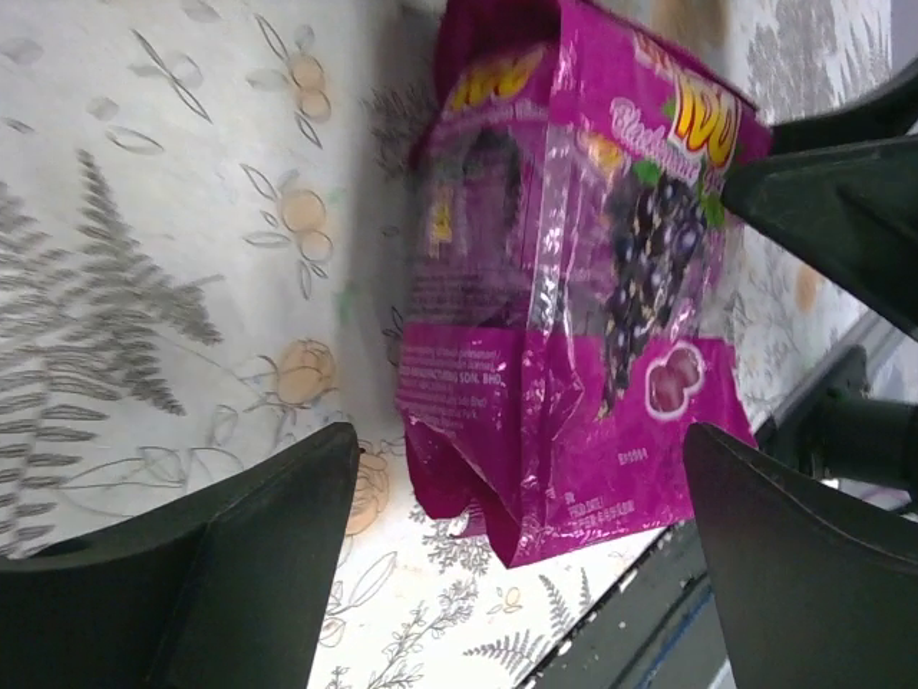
Prompt: Along the tool's pointing axis, how far past the tip is the magenta bag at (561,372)? Reply in plain English.
Response: About 1.2 centimeters along the axis.

